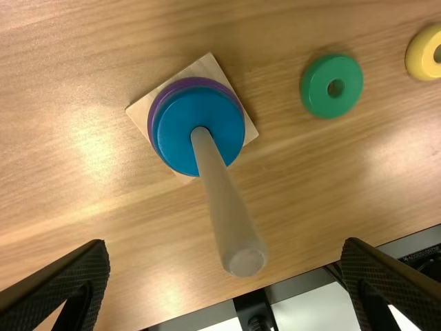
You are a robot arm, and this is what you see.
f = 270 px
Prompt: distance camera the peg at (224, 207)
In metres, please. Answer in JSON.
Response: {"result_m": 0.094}

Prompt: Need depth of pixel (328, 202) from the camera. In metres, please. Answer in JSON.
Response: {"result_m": 0.315}

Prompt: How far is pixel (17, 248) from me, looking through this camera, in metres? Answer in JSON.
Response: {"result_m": 0.264}

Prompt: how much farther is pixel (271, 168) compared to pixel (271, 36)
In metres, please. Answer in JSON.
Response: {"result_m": 0.051}

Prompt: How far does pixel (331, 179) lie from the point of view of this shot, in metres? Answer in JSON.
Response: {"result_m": 0.303}

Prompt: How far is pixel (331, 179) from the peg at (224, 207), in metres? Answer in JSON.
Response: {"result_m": 0.242}

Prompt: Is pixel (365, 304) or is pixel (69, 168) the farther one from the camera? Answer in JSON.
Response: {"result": "pixel (69, 168)"}

